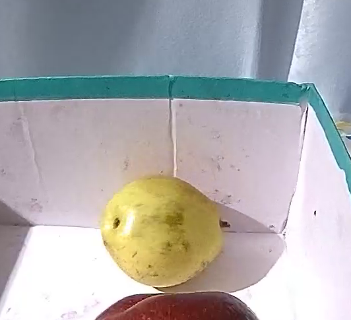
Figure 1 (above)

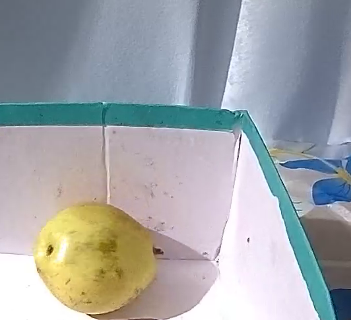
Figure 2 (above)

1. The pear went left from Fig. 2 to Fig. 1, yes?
No.
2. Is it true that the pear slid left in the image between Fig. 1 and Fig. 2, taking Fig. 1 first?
Yes.
